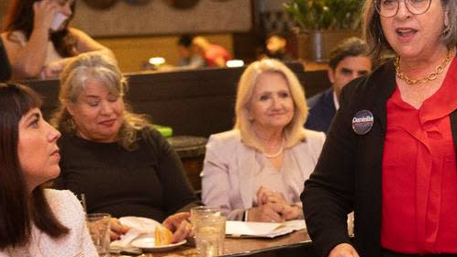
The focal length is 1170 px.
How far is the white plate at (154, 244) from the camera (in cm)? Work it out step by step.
Edge pixels: (130, 242), (183, 246)
Actual size: about 17.9 cm
Apparent size = sqrt((183 - 130)^2 + (246 - 242)^2) = 53 px
Depth = focal length * actual size / apparent size = 1170 * 17.9 / 53 = 395.2 cm
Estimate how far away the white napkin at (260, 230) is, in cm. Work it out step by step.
Edge pixels: (225, 229), (305, 228)
Actual size: about 27.9 cm
Apparent size = sqrt((305 - 225)^2 + (229 - 228)^2) = 80 px
Depth = focal length * actual size / apparent size = 1170 * 27.9 / 80 = 408.0 cm
